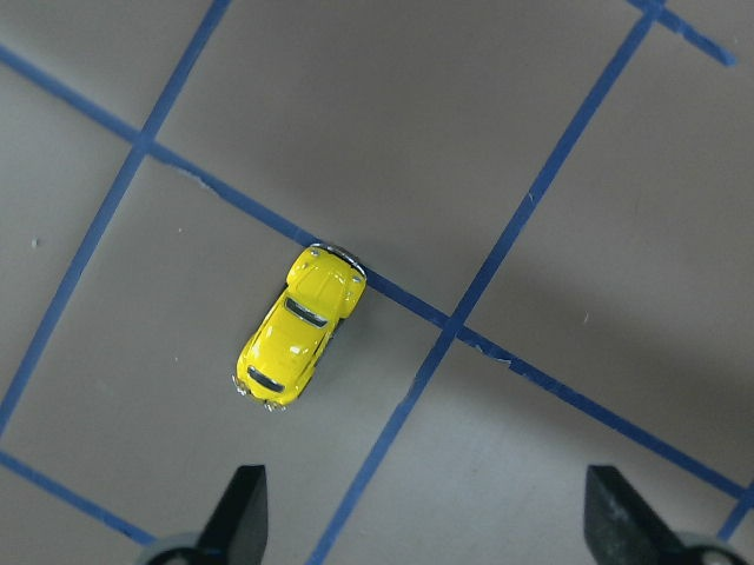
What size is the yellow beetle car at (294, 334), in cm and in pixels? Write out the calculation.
Actual size ≈ 10.6 cm
Endpoints: (256, 400), (344, 250)
Apparent size = sqrt((344 - 256)^2 + (400 - 250)^2) = 174 px
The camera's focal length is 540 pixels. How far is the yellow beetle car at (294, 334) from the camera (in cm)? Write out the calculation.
Distance = focal length * actual size / apparent size = 540 * 10.6 / 174 = 32.9 cm
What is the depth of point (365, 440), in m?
0.353
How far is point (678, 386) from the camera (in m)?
0.347
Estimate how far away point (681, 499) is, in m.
0.356
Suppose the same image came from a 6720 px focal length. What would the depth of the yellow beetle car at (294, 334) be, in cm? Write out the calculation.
Distance = focal length * actual size / apparent size = 6720 * 10.6 / 174 = 409.4 cm
